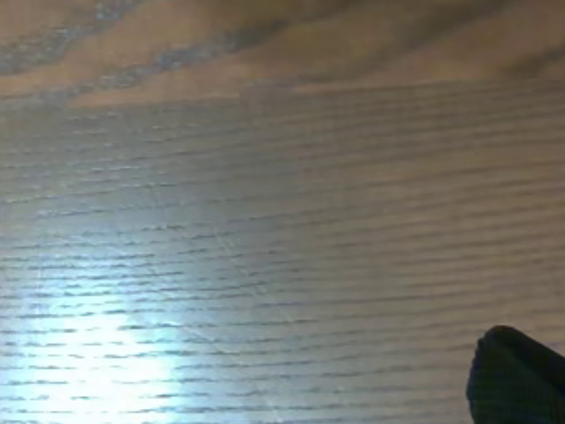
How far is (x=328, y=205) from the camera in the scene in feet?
0.663

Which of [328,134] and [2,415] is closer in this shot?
[328,134]

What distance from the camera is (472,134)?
19.8 centimetres

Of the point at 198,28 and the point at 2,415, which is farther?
the point at 2,415

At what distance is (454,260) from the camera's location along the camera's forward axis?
206 millimetres

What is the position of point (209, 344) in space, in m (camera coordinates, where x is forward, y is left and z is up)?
(0.212, 0.027, -0.047)

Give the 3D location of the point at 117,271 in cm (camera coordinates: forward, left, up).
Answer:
(20.7, 5.9, -2.1)

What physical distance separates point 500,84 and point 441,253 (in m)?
0.056

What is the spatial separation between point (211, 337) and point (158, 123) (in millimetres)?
77

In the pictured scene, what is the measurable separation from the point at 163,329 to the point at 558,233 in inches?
5.22

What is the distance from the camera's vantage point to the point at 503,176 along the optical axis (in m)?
0.200

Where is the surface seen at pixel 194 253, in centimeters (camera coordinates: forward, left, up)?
(20.5, 3.1, -1.4)

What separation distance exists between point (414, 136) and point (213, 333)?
3.74 inches

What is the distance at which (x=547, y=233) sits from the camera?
0.204m

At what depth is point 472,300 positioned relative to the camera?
20.9 cm

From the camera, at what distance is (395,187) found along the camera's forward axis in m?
0.201

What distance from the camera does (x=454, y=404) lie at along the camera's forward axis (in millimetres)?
216

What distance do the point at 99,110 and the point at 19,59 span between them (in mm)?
34

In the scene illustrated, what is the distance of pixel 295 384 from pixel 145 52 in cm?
12.6

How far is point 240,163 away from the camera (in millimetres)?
199

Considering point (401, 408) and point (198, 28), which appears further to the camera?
point (401, 408)
